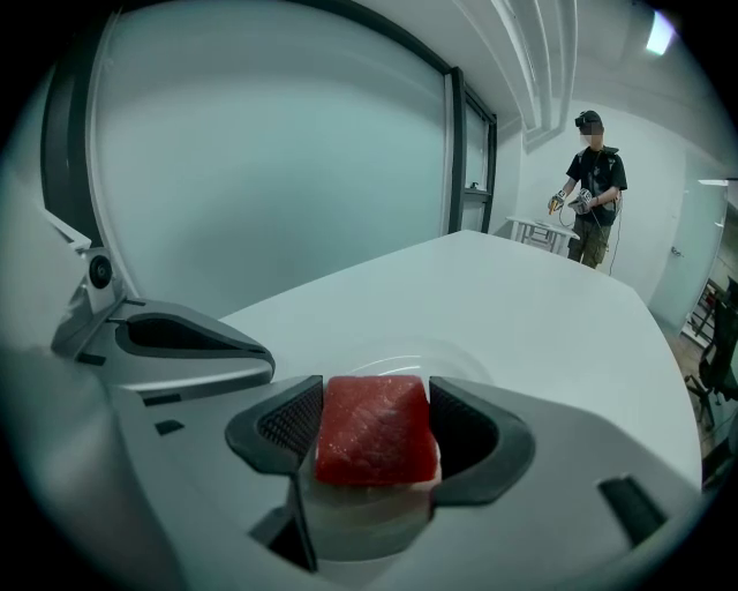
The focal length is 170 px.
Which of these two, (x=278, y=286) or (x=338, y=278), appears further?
(x=278, y=286)

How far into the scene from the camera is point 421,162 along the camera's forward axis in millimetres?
811

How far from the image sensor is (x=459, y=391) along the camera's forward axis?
7.1cm

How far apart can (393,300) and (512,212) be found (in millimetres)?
2046

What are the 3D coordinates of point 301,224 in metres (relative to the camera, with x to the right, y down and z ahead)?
(-0.247, -0.249, 0.567)

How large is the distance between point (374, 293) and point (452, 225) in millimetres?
1183

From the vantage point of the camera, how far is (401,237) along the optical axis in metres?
0.943

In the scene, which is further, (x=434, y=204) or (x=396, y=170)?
(x=434, y=204)

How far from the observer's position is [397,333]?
0.190 metres

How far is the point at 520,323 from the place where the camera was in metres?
0.184

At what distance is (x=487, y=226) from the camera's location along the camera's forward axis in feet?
5.605

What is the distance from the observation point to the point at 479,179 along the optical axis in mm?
1335

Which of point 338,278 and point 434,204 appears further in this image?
point 434,204

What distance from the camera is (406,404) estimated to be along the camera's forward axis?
0.282ft

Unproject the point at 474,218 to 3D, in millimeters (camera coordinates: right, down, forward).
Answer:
(1051, -783, 1561)

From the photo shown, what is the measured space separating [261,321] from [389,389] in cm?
19.1

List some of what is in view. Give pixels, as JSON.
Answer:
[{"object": "plate", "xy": [434, 353]}, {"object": "person", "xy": [592, 186]}, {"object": "glass wall", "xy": [266, 173]}]

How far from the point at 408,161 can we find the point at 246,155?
2.404 ft
